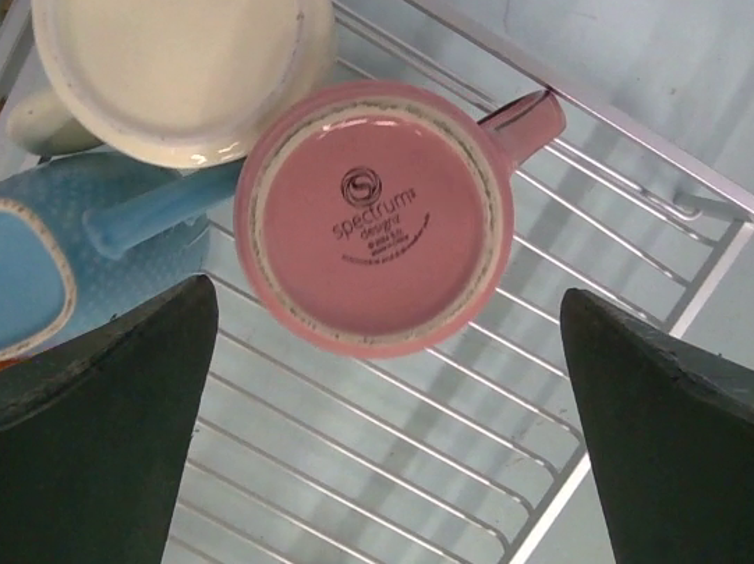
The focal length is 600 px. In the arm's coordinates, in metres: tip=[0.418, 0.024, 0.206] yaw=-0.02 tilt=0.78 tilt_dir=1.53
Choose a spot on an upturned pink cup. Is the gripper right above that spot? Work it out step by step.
Upturned pink cup: pixel (374, 216)
Spot straight below the gripper: (385, 279)
Offset right in the image ≈ -0.003 m
Offset up in the image ≈ 0.019 m
Image right, in the arm's axes = (cos(yaw), sin(yaw)) = (cos(-0.02), sin(-0.02)) = (1.000, -0.020)
Image up, in the arm's axes = (-sin(yaw), cos(yaw)) = (0.020, 1.000)
Move = offset right × image right + offset up × image up = -0.003 × (1.000, -0.020) + 0.019 × (0.020, 1.000) = (-0.003, 0.019) m
Target = tip + move = (0.418, 0.024) + (-0.003, 0.019) = (0.415, 0.043) m
Distance to move = √((-0.003)² + 0.019²) = 0.019 m
Lined up (within 0.02 m)? 0.019 < 0.02, so yes
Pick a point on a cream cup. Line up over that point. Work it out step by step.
Cream cup: pixel (174, 21)
Spot straight below the gripper: (385, 279)
Offset right in the image ≈ -0.070 m
Offset up in the image ≈ 0.083 m
Image right, in the arm's axes = (cos(yaw), sin(yaw)) = (cos(-0.02), sin(-0.02)) = (1.000, -0.020)
Image up, in the arm's axes = (-sin(yaw), cos(yaw)) = (0.020, 1.000)
Move = offset right × image right + offset up × image up = -0.070 × (1.000, -0.020) + 0.083 × (0.020, 1.000) = (-0.068, 0.084) m
Target = tip + move = (0.418, 0.024) + (-0.068, 0.084) = (0.350, 0.108) m
Distance to move = √((-0.068)² + 0.084²) = 0.108 m
Lined up before the move (within 0.02 m)? 0.108 ≥ 0.02, so no
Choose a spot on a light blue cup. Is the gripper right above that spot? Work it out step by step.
Light blue cup: pixel (7, 272)
Spot straight below the gripper: (385, 279)
Offset right in the image ≈ -0.122 m
Offset up in the image ≈ 0.001 m
Image right, in the arm's axes = (cos(yaw), sin(yaw)) = (cos(-0.02), sin(-0.02)) = (1.000, -0.020)
Image up, in the arm's axes = (-sin(yaw), cos(yaw)) = (0.020, 1.000)
Move = offset right × image right + offset up × image up = -0.122 × (1.000, -0.020) + 0.001 × (0.020, 1.000) = (-0.122, 0.003) m
Target = tip + move = (0.418, 0.024) + (-0.122, 0.003) = (0.296, 0.027) m
Distance to move = √((-0.122)² + 0.003²) = 0.122 m
Lined up (within 0.02 m)? 0.122 ≥ 0.02, so no
